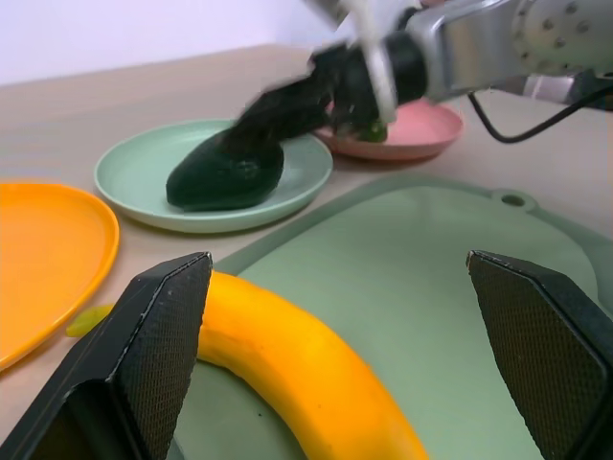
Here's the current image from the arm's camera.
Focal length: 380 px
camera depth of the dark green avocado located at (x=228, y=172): 10.2 inches.
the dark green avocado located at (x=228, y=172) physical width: 2.1 inches.
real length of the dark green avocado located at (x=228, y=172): 3.0 inches.
